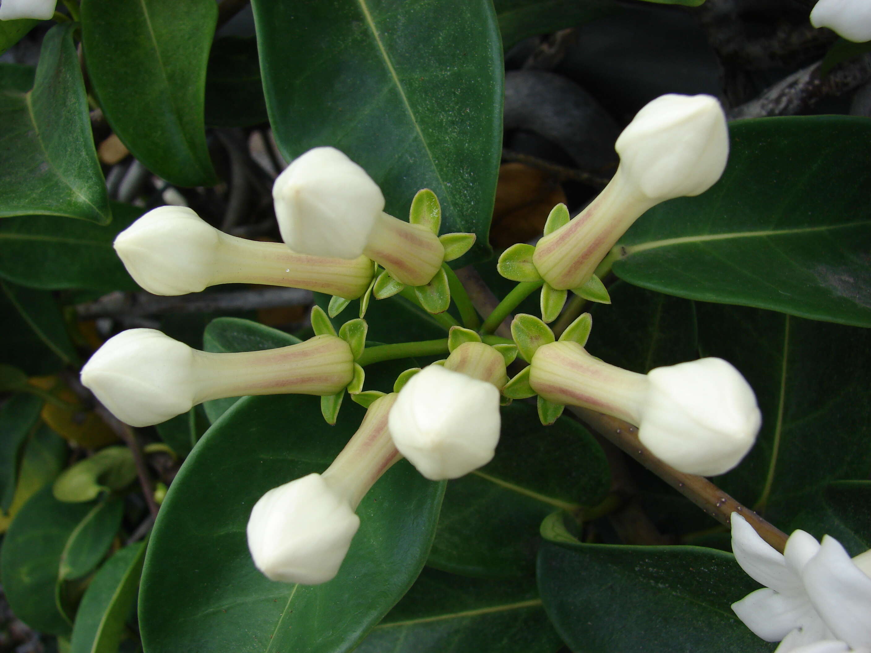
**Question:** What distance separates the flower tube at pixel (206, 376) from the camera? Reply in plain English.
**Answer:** The estimated depth of the flower tube at pixel (206, 376) from the camera is 0.174 metres.

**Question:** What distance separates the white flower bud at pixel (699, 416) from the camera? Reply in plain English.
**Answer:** The estimated depth of the white flower bud at pixel (699, 416) from the camera is 0.148 metres.

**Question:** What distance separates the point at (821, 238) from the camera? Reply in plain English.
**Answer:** The estimated depth of the point at (821, 238) from the camera is 0.212 metres.

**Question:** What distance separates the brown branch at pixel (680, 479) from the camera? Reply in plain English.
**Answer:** The estimated depth of the brown branch at pixel (680, 479) from the camera is 0.192 metres.

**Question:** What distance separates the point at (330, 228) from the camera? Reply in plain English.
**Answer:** The estimated depth of the point at (330, 228) from the camera is 0.158 metres.

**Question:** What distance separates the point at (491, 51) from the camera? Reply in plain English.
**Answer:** The estimated depth of the point at (491, 51) from the camera is 0.194 metres.

